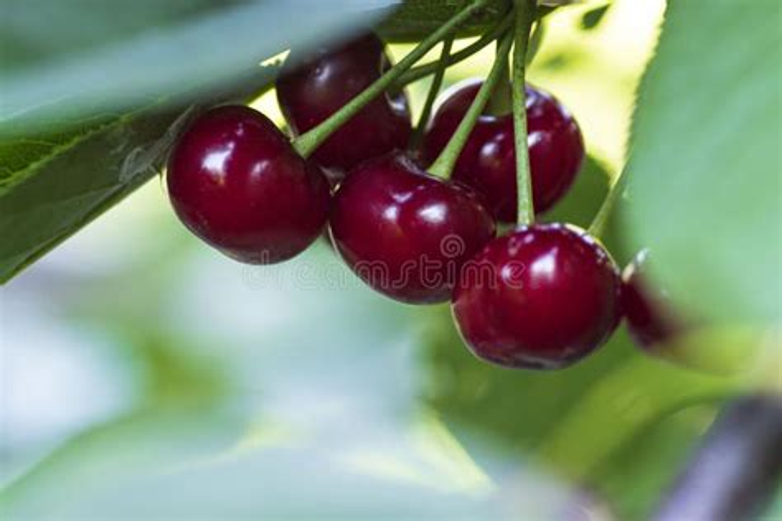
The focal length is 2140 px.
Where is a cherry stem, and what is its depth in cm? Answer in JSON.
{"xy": [472, 114], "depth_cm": 26.1}
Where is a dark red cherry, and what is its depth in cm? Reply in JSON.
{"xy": [538, 297], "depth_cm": 25.1}
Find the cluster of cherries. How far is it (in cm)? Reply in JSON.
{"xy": [414, 208], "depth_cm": 26.1}
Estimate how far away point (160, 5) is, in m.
0.23
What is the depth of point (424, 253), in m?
0.26
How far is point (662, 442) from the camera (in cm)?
33.8
